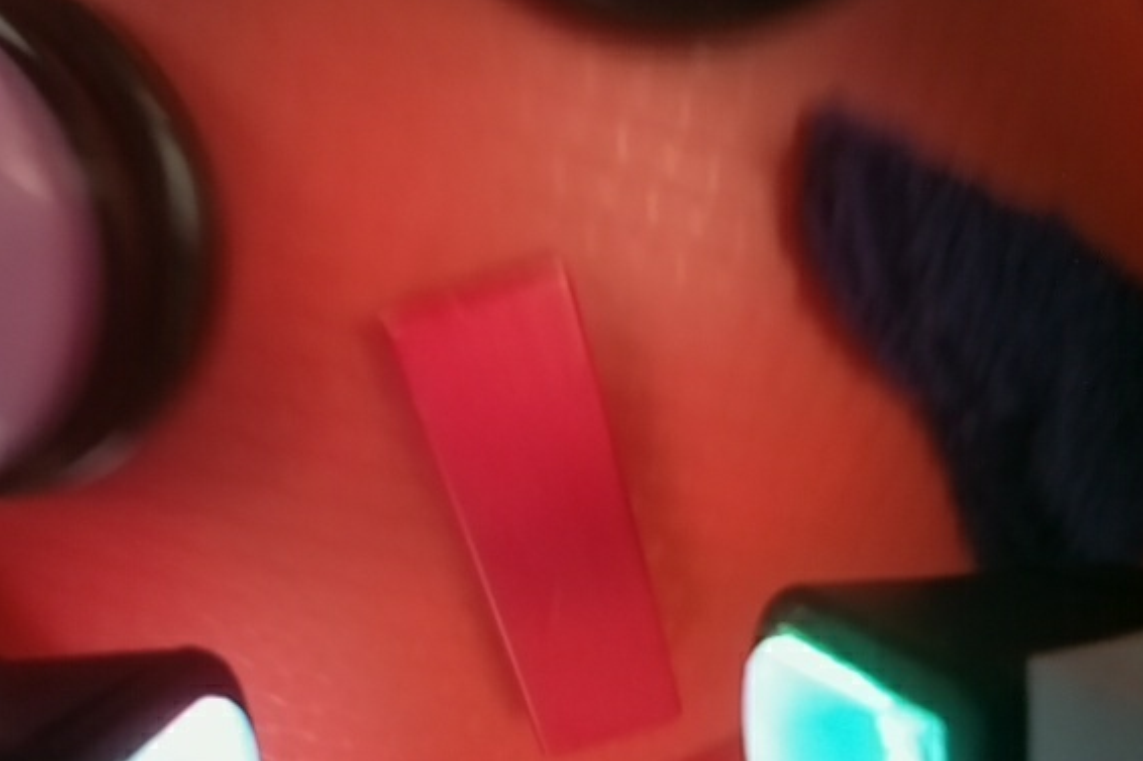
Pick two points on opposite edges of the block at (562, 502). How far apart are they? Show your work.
Actual span: about 3.1 cm
Edges: (463, 535), (622, 484)
Span in pixels = sqrt((622 - 463)^2 + (535 - 484)^2) = 167 px
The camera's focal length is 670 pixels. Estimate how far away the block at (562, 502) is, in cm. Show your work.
Depth = focal length * actual span / span in pixels = 670 * 3.1 / 167 = 12.4 cm
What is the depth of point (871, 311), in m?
0.127
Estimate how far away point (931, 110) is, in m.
0.116
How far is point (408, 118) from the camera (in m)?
0.109
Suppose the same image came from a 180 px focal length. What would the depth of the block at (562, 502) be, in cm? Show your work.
Depth = focal length * actual span / span in pixels = 180 * 3.1 / 167 = 3.3 cm
